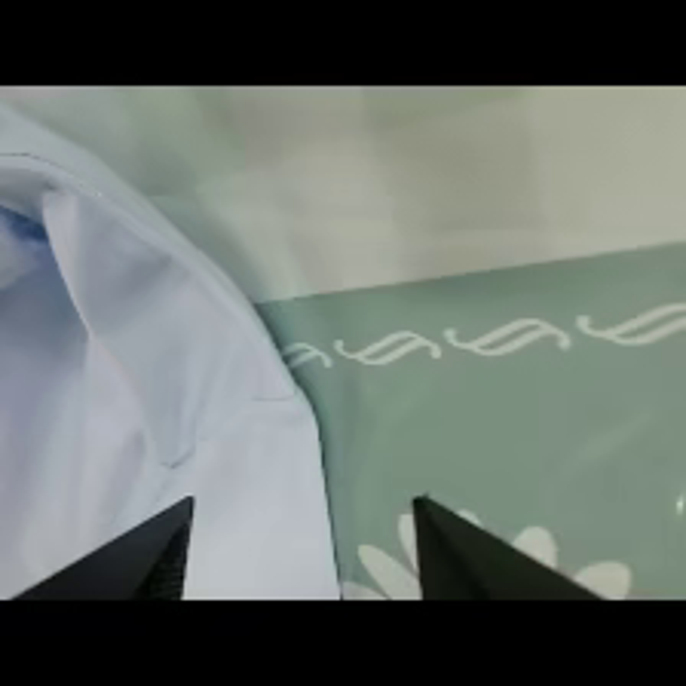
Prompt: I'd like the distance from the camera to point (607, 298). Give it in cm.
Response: 17.0 centimeters

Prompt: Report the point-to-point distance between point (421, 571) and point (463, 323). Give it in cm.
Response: 6.8 centimeters

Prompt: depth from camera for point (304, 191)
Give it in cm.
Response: 20.0 centimeters

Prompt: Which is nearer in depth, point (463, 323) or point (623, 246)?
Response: point (623, 246)

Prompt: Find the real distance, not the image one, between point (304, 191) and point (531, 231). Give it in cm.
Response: 6.4 centimeters

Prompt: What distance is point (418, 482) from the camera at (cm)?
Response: 21.7 centimeters

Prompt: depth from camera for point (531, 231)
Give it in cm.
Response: 17.4 centimeters

